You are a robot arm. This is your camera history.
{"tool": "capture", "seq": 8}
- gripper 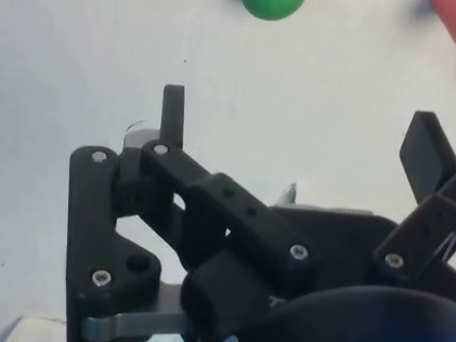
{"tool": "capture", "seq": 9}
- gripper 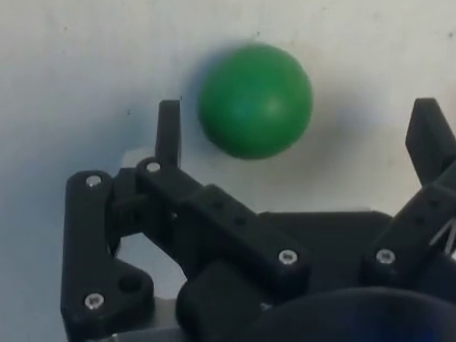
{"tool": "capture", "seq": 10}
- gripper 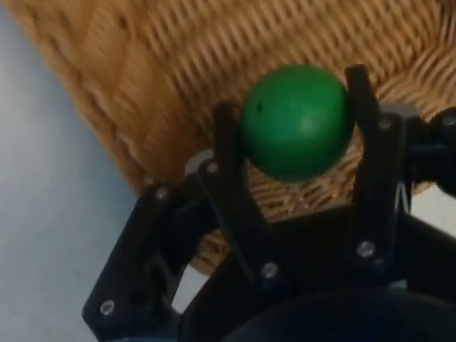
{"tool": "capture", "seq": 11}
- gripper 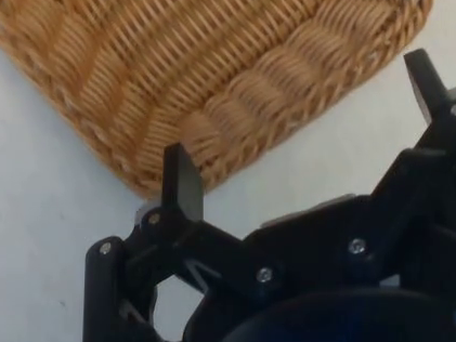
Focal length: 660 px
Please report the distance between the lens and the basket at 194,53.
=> 0.388m
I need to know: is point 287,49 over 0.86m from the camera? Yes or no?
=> no
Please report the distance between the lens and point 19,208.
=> 0.430m
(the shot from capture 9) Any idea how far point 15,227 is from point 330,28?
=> 0.166m
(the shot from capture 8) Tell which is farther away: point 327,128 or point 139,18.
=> point 327,128
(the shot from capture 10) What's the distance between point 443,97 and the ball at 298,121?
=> 0.145m
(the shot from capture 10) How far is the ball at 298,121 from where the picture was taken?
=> 0.199m
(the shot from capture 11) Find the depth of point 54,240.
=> 0.442m
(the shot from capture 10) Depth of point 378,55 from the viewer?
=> 0.328m
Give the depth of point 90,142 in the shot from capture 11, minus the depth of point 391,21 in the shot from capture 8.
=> -0.128m
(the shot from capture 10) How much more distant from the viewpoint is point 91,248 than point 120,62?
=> 0.074m
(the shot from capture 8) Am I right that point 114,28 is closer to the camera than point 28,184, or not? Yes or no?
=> yes
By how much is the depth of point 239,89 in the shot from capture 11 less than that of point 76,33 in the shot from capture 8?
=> 0.071m
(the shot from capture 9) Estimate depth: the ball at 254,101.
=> 0.237m
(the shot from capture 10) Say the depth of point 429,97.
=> 0.320m
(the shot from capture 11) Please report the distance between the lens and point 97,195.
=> 0.432m
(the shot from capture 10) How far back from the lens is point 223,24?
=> 0.307m
